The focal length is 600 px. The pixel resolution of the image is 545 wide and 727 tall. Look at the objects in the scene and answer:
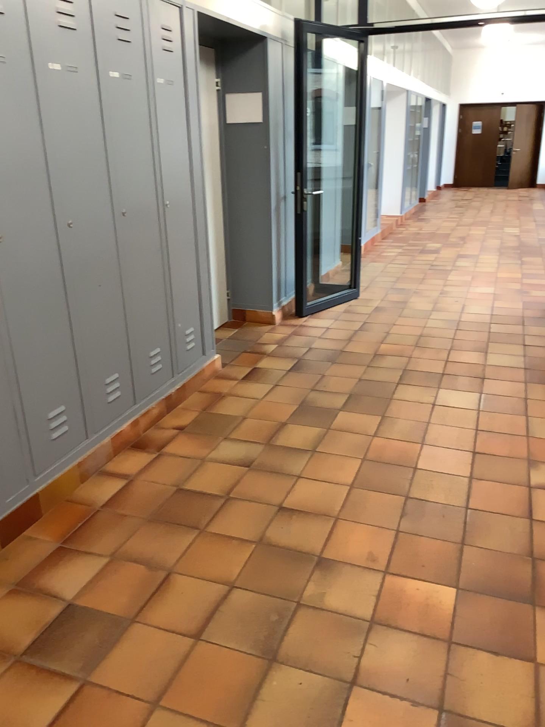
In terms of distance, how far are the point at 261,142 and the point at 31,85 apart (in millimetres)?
2634

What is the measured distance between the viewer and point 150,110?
3.07 metres

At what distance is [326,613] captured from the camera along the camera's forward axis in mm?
1995

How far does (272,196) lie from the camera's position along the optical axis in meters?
4.88

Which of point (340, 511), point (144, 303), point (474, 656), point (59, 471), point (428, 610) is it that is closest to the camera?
point (474, 656)

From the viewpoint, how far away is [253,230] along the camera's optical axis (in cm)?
493

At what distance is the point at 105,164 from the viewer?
2.77m

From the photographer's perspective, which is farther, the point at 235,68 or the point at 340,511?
the point at 235,68

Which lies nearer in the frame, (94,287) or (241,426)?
(94,287)

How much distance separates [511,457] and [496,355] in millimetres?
1501

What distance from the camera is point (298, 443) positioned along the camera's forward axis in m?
3.11

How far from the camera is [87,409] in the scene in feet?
9.35

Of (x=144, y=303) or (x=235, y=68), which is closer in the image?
(x=144, y=303)

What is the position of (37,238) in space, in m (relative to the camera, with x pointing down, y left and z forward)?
(-0.47, 0.93, 2.40)

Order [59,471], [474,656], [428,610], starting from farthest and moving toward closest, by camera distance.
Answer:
[59,471] > [428,610] > [474,656]

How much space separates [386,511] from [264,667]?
93cm

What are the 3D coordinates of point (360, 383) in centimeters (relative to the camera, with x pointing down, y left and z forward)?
(18, -57, 383)

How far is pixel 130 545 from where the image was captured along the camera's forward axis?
2354 mm

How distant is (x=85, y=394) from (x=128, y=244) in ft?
2.56

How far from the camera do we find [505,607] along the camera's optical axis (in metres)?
1.99

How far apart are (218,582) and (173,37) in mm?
2706

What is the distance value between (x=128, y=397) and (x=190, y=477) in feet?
2.04

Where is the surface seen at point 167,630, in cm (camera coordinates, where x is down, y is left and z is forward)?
(88, 33, 193)
